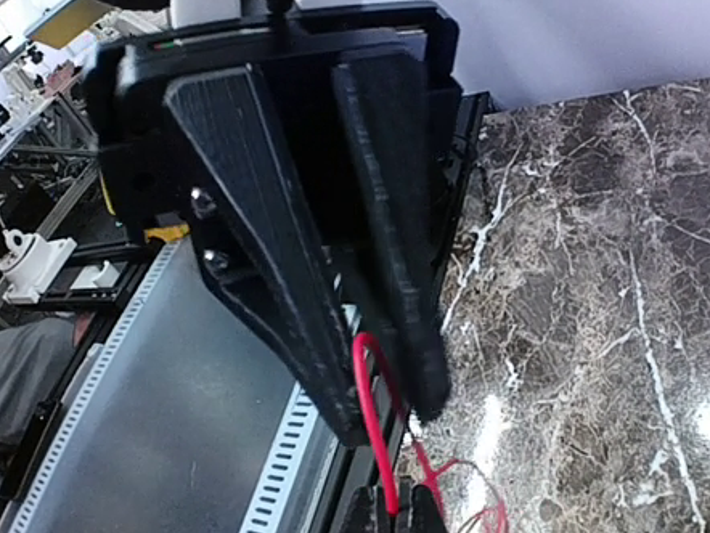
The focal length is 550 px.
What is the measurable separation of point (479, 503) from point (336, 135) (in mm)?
323

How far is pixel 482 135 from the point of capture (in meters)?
0.66

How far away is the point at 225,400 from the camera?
1.831 ft

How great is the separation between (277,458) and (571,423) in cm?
25.7

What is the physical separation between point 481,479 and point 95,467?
1.484 feet

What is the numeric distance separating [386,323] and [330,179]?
0.199ft

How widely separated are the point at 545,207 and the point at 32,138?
11.311 feet

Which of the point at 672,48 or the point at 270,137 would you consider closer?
the point at 270,137

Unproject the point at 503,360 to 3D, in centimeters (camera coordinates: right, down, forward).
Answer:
(12.2, 7.9, 44.2)

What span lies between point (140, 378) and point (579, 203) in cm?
55.0

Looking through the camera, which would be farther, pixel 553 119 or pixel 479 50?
pixel 479 50

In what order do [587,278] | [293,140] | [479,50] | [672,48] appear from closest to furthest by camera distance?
[293,140]
[587,278]
[672,48]
[479,50]

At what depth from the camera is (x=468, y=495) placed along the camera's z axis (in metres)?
0.38

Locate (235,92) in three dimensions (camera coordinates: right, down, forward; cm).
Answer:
(-2.5, -3.6, 11.0)

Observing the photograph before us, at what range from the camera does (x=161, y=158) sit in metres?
0.13

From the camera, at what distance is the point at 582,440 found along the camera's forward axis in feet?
1.19

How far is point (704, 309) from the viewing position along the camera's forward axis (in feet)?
1.23

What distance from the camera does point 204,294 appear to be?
70.4 centimetres

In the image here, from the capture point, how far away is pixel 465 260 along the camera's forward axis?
0.54 metres

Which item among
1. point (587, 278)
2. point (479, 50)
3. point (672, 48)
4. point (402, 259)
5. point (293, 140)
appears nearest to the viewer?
point (402, 259)

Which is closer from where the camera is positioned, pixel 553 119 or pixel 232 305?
pixel 232 305

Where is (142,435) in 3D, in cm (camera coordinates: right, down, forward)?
(-24.3, 19.5, 57.9)

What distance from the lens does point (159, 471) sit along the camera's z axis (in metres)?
0.53
